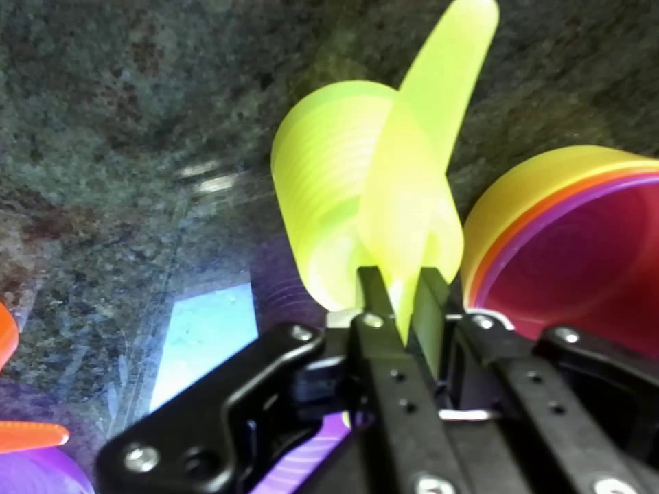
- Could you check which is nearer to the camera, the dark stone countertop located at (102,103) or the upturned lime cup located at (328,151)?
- the upturned lime cup
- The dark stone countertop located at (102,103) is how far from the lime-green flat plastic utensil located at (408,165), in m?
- about 0.144 m
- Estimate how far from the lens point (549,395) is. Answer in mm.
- about 95 mm
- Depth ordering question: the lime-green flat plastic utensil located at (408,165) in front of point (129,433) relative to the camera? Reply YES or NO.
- NO
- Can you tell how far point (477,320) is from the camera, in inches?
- about 5.1 in
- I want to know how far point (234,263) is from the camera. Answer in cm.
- about 26.7 cm
